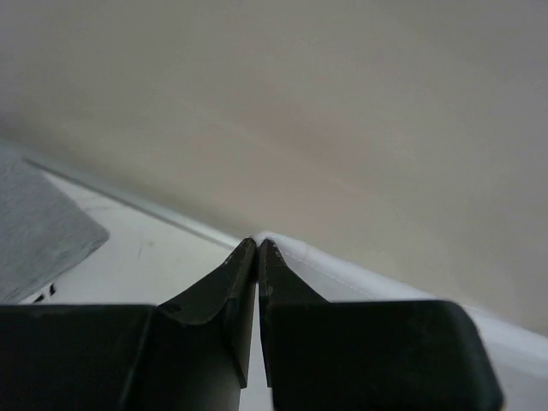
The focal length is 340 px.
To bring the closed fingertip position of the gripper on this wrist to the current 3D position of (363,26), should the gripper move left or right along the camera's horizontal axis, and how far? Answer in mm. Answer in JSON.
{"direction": "right", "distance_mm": 94}

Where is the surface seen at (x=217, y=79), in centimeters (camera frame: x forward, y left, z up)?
(37.3, 5.7, 14.7)

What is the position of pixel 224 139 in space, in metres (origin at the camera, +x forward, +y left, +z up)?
(0.439, 0.056, 0.094)

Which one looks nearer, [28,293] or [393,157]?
[28,293]

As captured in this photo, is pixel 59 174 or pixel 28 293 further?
pixel 59 174

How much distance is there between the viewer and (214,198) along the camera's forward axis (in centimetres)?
54.0

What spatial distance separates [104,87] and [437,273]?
2.049 feet

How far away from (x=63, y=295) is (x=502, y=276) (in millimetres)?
708

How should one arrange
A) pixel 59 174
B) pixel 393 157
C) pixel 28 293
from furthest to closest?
pixel 59 174 → pixel 393 157 → pixel 28 293

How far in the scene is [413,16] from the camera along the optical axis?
0.30 metres

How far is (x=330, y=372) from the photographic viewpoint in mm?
30

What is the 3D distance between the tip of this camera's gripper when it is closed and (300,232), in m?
0.43

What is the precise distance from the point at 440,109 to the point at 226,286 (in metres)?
0.36

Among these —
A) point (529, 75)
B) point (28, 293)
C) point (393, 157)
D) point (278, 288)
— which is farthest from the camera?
point (393, 157)

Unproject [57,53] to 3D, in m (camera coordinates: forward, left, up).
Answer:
(0.375, 0.238, 0.178)

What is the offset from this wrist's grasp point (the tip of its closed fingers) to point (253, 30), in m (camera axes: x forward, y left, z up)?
(0.176, 0.010, 0.193)

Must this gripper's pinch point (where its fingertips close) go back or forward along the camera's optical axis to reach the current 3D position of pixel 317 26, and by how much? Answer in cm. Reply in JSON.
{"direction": "forward", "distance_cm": 16.5}

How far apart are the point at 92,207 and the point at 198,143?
0.19 metres

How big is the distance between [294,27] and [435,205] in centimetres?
31.7

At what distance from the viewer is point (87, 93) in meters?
0.41

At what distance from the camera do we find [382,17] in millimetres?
301

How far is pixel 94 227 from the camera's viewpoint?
421 millimetres

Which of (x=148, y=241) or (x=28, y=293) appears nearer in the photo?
(x=28, y=293)

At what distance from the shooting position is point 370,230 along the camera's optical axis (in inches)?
21.61

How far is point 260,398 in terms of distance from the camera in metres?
0.48

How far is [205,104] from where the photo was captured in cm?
40.1

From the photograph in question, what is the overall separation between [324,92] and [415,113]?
0.10 meters
